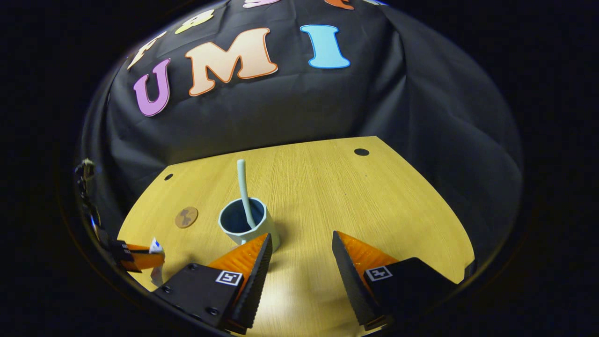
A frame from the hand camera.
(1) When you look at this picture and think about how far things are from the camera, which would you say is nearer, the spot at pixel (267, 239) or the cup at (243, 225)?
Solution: Depth-wise, of the spot at pixel (267, 239) and the cup at (243, 225), the nearer is the spot at pixel (267, 239).
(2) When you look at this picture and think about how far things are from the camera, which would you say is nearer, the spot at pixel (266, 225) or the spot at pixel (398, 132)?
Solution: Depth-wise, of the spot at pixel (266, 225) and the spot at pixel (398, 132), the nearer is the spot at pixel (266, 225).
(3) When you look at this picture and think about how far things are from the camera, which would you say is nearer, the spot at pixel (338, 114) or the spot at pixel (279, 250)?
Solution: Depth-wise, of the spot at pixel (338, 114) and the spot at pixel (279, 250), the nearer is the spot at pixel (279, 250).
